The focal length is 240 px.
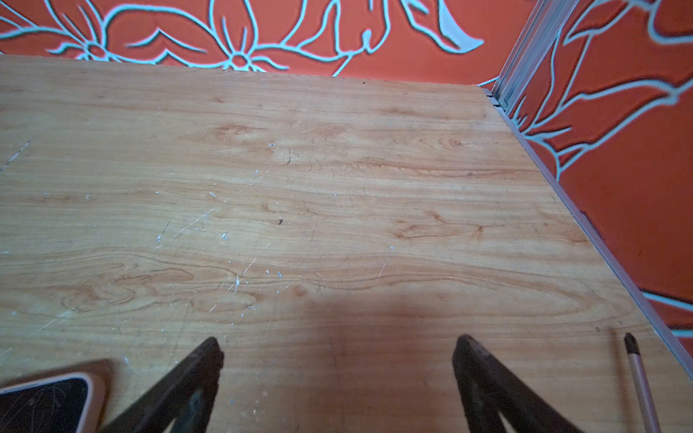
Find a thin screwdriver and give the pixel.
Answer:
(639, 377)

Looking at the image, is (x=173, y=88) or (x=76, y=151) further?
(x=173, y=88)

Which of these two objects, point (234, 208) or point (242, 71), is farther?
point (242, 71)

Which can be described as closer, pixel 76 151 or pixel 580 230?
pixel 580 230

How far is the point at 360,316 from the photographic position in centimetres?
17.1

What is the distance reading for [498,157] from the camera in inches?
11.45

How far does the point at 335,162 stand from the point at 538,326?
216 millimetres

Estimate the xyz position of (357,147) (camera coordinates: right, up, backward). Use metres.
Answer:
(0.022, 0.068, -0.287)

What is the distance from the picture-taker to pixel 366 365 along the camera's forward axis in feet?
0.502

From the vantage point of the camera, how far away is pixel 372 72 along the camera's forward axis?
1.376ft

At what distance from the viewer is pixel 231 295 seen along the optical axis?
175 millimetres

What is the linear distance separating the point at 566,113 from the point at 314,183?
1.195 feet

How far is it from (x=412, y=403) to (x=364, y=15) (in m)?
0.438

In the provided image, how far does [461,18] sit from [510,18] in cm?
7.3

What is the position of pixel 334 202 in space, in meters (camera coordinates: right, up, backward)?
(-0.004, 0.006, -0.233)

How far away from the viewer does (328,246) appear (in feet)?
0.667

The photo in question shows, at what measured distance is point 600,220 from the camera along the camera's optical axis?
284 mm

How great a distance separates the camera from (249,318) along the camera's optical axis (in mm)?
166
